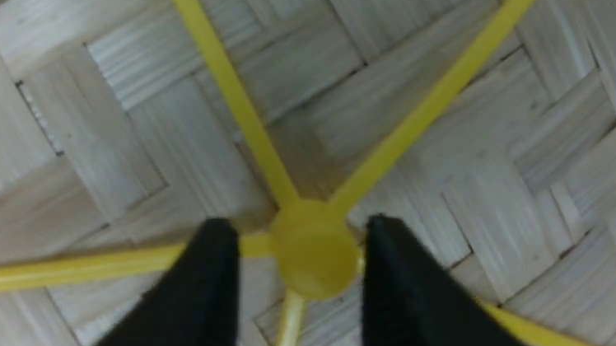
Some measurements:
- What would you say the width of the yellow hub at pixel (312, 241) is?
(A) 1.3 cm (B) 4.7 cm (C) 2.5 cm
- (A) 1.3 cm
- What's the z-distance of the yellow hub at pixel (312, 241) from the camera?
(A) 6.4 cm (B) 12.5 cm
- (B) 12.5 cm
